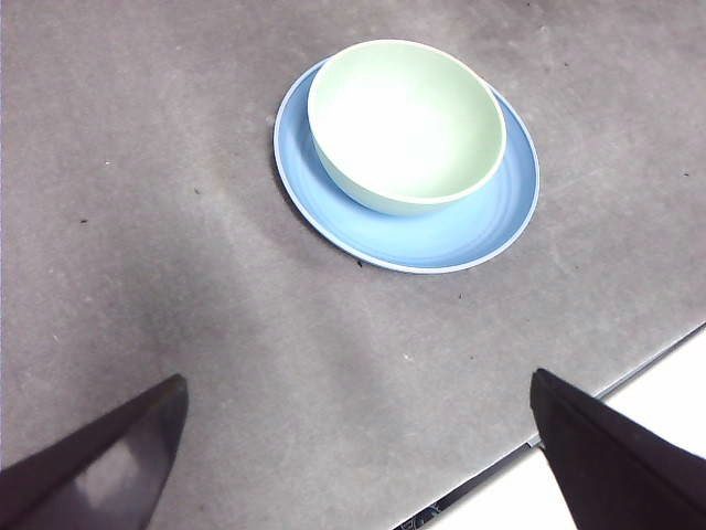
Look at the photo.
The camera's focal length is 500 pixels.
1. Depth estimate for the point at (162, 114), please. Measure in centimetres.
Its depth is about 37.2 centimetres.
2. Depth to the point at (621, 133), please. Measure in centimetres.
45.2 centimetres, roughly.
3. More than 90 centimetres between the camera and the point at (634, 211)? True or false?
false
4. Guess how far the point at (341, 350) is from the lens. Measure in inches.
I'd say 12.6 inches.
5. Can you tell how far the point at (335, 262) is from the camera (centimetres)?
Roughly 34.8 centimetres from the viewpoint.
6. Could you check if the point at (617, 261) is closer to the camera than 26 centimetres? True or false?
false
